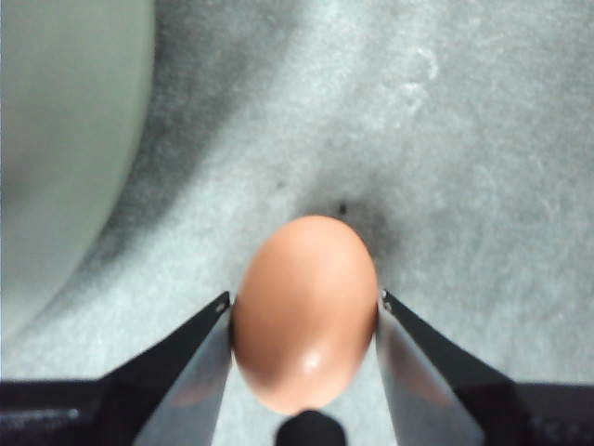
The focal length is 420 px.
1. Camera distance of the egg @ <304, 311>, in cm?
11 centimeters
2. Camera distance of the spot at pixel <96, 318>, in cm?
16 centimeters
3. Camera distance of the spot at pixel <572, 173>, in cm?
14 centimeters
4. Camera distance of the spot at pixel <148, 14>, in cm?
12 centimeters
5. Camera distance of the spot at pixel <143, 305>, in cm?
16 centimeters
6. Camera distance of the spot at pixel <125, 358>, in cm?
16 centimeters
